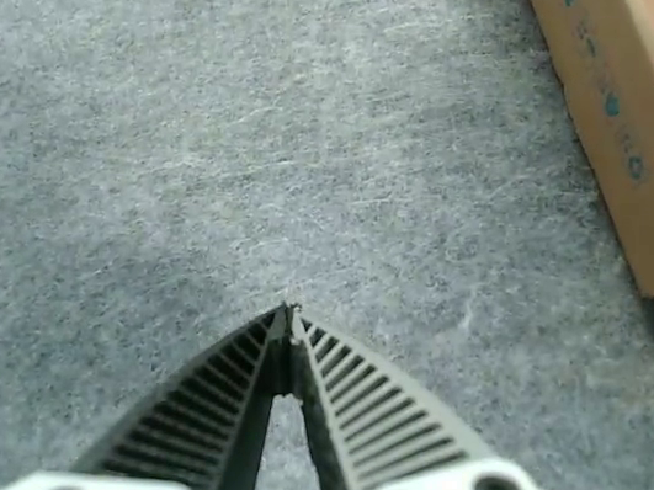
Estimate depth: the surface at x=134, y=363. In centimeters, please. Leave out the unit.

18.8

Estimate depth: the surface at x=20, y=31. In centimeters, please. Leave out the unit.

23.7

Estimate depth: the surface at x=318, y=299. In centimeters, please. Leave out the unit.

19.2

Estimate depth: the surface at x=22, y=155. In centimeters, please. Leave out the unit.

21.6

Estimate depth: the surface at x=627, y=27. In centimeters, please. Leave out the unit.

17.0

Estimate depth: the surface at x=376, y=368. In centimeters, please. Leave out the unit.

10.6

